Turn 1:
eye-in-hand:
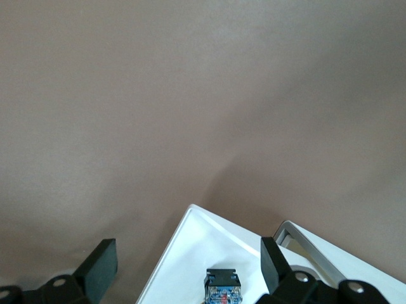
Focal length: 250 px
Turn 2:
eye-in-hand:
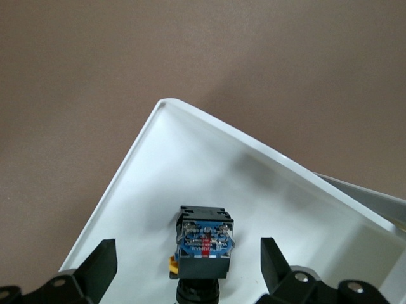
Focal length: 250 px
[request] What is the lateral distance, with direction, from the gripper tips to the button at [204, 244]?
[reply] 1.1 centimeters right.
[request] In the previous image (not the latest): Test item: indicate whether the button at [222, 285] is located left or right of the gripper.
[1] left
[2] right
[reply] [2] right
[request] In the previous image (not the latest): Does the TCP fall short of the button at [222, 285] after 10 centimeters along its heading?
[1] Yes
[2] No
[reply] [2] No
